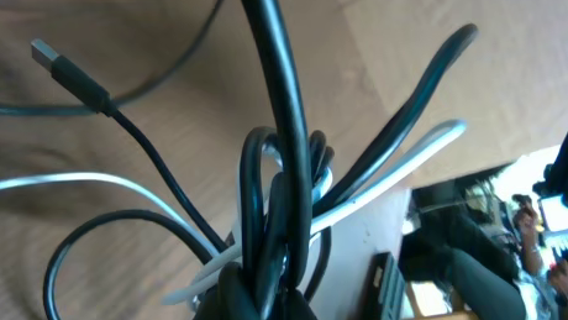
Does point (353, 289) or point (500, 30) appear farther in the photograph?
point (500, 30)

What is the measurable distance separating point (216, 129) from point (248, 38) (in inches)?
5.69

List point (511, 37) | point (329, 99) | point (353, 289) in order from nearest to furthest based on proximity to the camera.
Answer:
point (353, 289) < point (329, 99) < point (511, 37)

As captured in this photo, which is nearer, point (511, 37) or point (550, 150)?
point (511, 37)

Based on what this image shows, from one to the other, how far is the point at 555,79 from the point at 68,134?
30.68 inches

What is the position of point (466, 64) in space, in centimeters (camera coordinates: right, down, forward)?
(33.0, -17.3, 75.6)

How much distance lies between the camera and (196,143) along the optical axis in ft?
1.026

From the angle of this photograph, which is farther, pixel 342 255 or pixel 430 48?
pixel 430 48

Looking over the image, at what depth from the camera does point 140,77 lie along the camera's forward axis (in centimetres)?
28.2

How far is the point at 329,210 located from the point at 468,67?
0.735 meters

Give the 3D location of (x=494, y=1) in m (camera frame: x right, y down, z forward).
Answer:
(0.352, -0.265, 0.702)

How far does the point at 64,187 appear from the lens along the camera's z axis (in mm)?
209

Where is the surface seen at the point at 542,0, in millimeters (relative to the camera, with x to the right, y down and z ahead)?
(417, -257, 679)

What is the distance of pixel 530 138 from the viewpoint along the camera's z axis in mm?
772

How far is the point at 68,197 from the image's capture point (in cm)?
20.9

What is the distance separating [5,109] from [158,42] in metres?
0.140

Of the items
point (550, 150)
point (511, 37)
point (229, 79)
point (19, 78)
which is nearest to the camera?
point (19, 78)

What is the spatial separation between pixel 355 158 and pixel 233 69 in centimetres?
27.6

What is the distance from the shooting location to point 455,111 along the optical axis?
0.796 metres

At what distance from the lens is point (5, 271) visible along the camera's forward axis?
0.565 feet

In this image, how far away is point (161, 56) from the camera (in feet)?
1.011

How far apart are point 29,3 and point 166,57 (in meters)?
0.105

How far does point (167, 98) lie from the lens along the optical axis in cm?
29.9
